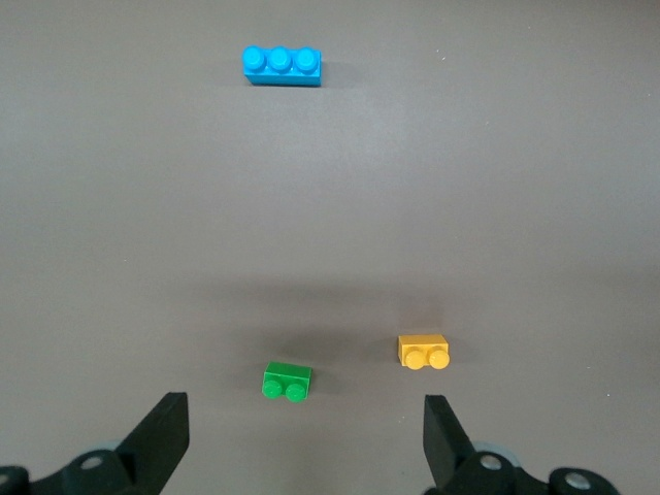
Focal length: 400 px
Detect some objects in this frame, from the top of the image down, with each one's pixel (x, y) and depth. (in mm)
blue toy brick: [278, 65]; 477 mm
yellow toy brick: [415, 352]; 526 mm
green toy brick: [293, 382]; 541 mm

